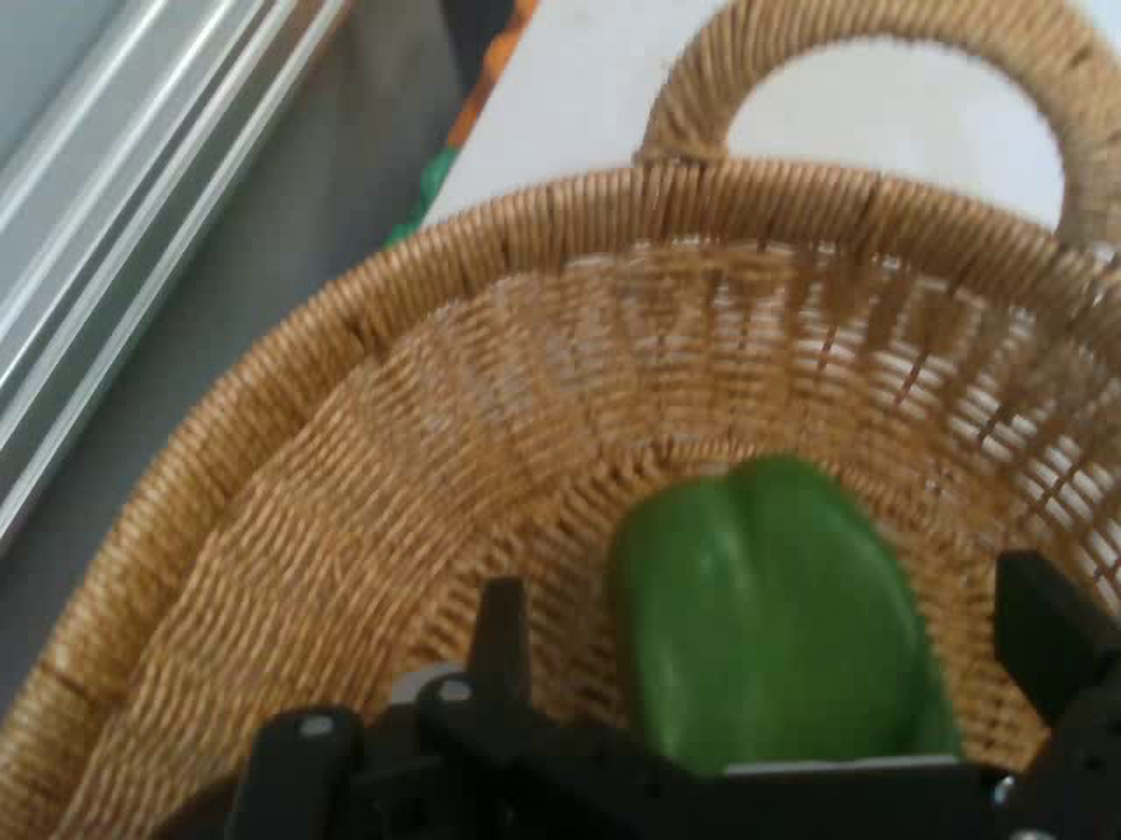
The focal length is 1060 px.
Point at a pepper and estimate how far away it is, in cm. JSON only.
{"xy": [771, 613], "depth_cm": 21.3}
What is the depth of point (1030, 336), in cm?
26.5
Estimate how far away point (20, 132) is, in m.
0.376
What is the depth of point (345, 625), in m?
0.269
